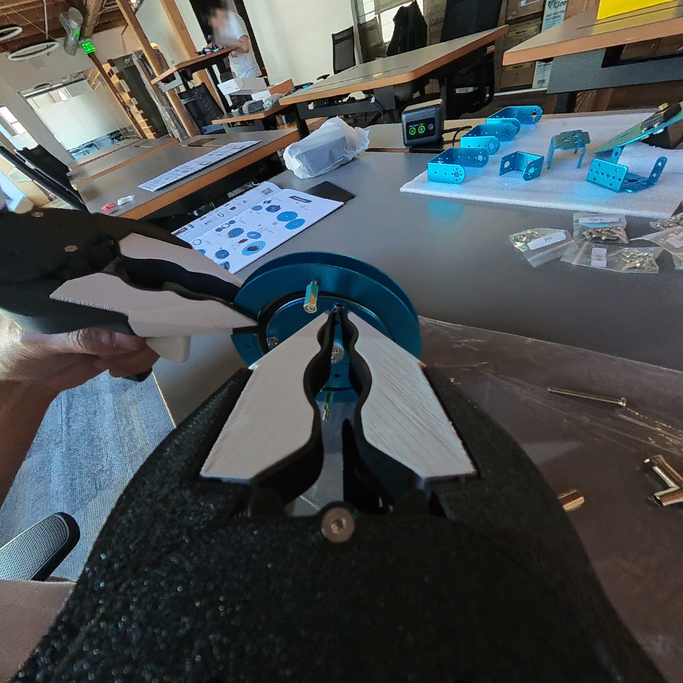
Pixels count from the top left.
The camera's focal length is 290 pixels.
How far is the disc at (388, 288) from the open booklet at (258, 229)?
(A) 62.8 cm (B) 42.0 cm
B

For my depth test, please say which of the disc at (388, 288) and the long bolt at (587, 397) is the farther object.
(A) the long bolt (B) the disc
A

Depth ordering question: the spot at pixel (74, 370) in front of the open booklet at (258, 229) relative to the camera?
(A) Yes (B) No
A

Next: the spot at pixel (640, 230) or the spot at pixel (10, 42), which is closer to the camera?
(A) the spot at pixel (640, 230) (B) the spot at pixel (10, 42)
A

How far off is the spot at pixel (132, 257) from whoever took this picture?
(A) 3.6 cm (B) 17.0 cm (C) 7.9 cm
B

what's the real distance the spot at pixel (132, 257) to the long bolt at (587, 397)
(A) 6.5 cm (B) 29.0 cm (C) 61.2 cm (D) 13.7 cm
B

